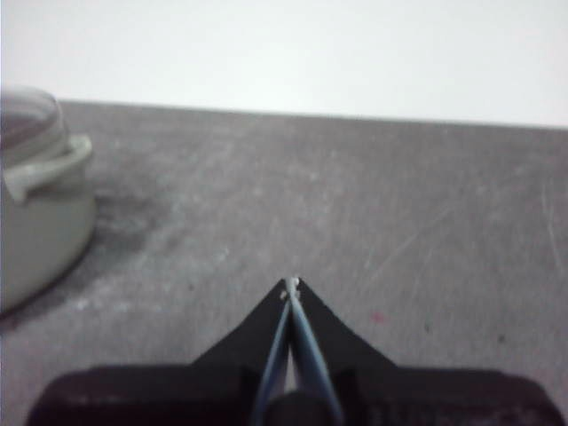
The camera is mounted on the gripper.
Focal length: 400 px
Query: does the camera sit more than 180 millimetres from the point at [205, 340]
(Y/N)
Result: Y
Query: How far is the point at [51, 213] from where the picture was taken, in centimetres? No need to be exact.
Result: roughly 31 centimetres
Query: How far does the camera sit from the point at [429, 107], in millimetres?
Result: roughly 730 millimetres
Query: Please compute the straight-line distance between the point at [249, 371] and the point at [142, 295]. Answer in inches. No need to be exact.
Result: roughly 12 inches
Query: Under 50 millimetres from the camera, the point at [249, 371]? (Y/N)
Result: N
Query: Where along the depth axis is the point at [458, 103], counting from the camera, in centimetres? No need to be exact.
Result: roughly 72 centimetres
